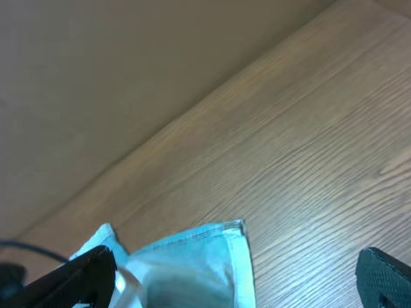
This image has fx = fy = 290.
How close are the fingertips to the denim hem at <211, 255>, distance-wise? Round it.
~42 centimetres

